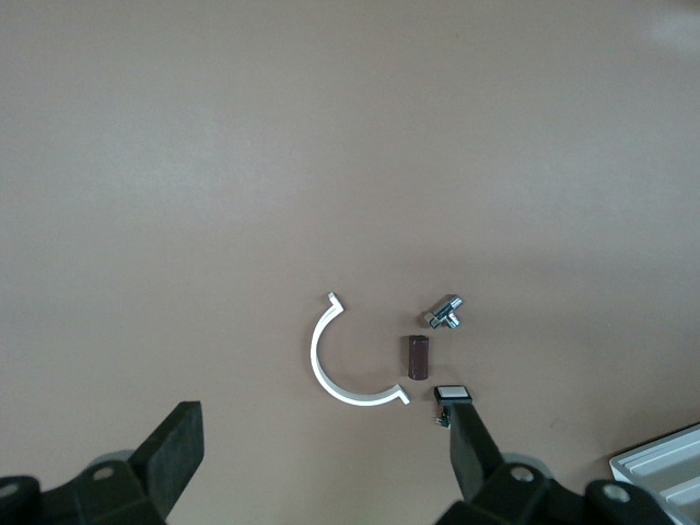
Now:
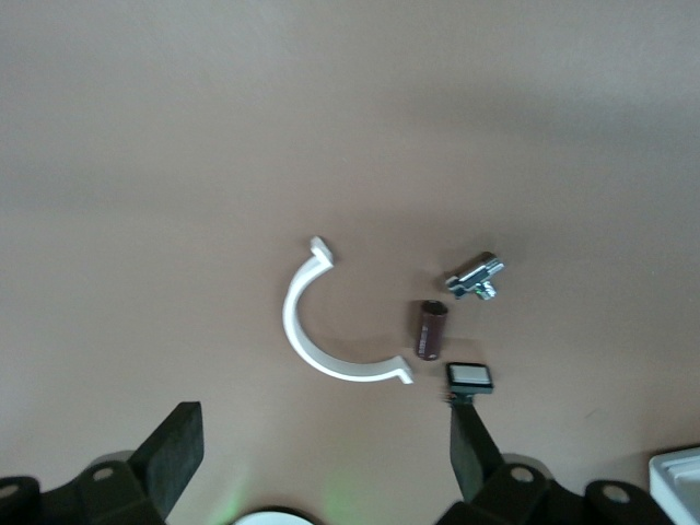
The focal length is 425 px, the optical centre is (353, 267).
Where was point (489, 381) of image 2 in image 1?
[469, 396]
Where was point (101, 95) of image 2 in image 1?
[189, 208]
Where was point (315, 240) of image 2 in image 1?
[330, 294]
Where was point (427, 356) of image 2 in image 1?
[419, 376]
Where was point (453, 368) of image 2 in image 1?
[439, 389]
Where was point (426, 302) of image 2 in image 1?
[412, 336]
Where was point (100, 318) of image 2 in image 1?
[163, 374]
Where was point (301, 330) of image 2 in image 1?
[322, 369]
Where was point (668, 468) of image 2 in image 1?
[624, 464]
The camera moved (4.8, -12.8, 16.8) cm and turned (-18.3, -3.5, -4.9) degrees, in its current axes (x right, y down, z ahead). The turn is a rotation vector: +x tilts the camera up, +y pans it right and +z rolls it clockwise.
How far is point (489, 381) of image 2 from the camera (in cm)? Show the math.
In image 1: (469, 396)
Lens distortion: small
Without the rotation = (469, 396) rotated by (18.3, 3.5, 4.9) degrees = (486, 268)
Shift in y = 268 − 381 = -113 px
Pixels from centre = 268 − 267 = 1 px
Depth = (focal length × move down − pixels from centre × move ahead) / shift = (425 × (-12.8) − 1 × 16.8) / (-113) = (-5440 − 16.8) / (-113) = -5456.8 / (-113) = 48.3 cm
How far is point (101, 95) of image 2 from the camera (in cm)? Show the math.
In image 1: (189, 208)
Lens distortion: small
Without the rotation = (189, 208) rotated by (18.3, 3.5, 4.9) degrees = (215, 46)
Shift in x = 215 − 101 = 114 px
Pixels from centre = 215 − 353 = -138 px
Depth = (focal length × move right − pixels from centre × move ahead) / shift = (425 × 4.8 − (-138) × 16.8) / 114 = (2040 − (-2318.4)) / 114 = 4358.4 / 114 = 38.2 cm
